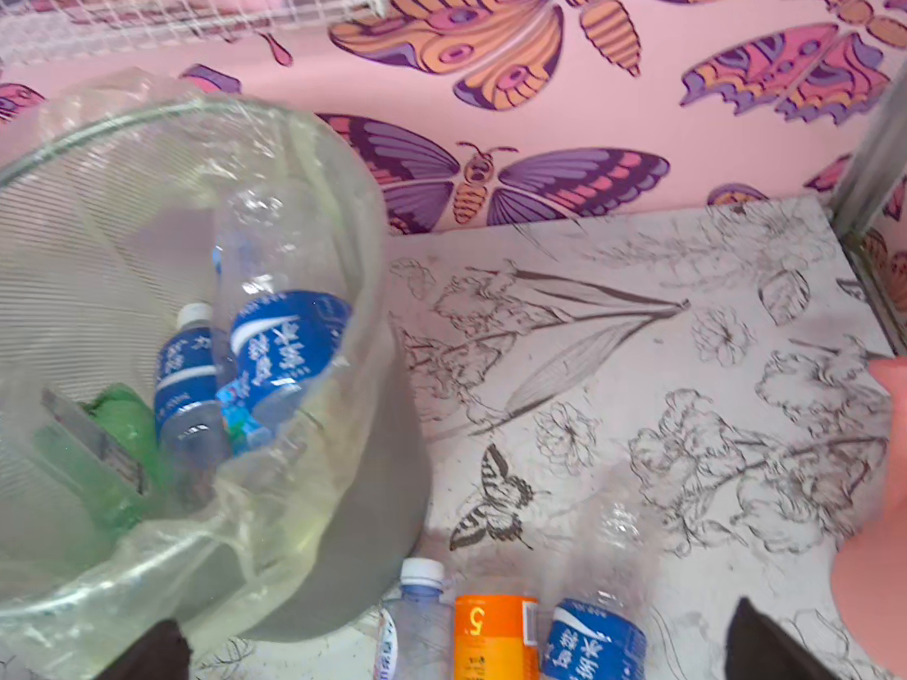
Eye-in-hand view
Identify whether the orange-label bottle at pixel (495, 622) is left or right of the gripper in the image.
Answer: Right.
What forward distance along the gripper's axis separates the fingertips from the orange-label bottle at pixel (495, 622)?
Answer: 7.3 in.
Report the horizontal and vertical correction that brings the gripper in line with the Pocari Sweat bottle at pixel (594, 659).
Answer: 3.3 in to the right, 9.2 in down.
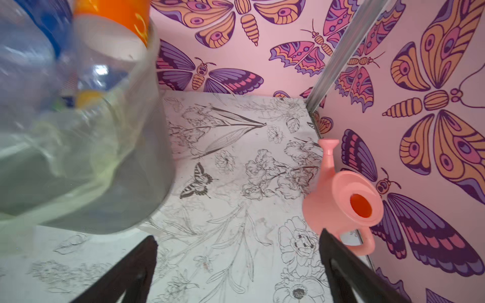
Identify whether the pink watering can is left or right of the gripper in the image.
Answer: Right.
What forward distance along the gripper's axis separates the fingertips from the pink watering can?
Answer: 6.2 in.
